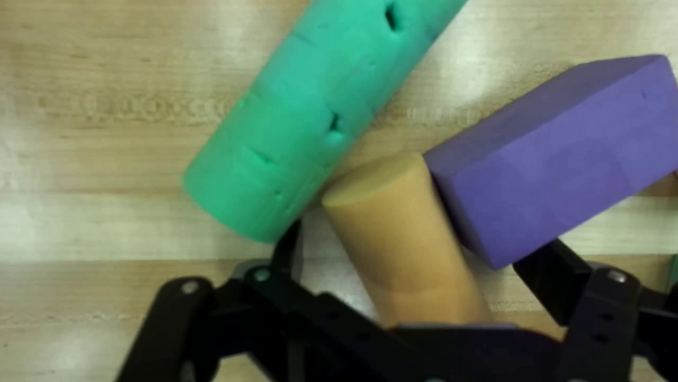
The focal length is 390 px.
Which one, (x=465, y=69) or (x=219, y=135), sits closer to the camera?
(x=219, y=135)

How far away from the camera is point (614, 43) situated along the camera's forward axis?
150mm

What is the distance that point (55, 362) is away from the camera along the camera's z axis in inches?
6.15

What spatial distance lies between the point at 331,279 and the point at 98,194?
9.4 cm

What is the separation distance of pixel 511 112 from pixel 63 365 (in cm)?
19.9

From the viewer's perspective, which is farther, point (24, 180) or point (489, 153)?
point (24, 180)

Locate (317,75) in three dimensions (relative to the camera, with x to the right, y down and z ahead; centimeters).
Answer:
(-0.6, -3.2, 10.6)

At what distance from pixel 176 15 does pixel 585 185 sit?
143 millimetres

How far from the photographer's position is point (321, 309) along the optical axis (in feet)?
0.297

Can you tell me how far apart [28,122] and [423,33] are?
0.447 ft

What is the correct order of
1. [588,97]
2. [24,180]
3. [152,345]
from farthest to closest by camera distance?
1. [24,180]
2. [588,97]
3. [152,345]

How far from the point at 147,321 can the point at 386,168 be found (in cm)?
8.2

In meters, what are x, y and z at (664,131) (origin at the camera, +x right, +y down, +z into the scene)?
(0.096, -0.018, 0.115)

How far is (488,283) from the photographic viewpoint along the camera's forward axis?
169mm

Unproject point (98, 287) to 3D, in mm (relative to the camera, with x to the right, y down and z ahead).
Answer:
(-94, 37, 151)

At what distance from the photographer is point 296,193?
118 mm

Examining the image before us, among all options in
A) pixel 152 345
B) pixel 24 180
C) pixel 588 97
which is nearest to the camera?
pixel 152 345

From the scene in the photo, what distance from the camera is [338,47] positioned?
105mm

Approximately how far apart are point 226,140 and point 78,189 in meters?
0.072

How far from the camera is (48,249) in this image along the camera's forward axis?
146 mm

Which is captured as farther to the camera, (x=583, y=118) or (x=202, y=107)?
(x=202, y=107)

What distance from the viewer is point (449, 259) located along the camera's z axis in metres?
0.121

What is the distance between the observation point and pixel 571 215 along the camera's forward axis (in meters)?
0.119
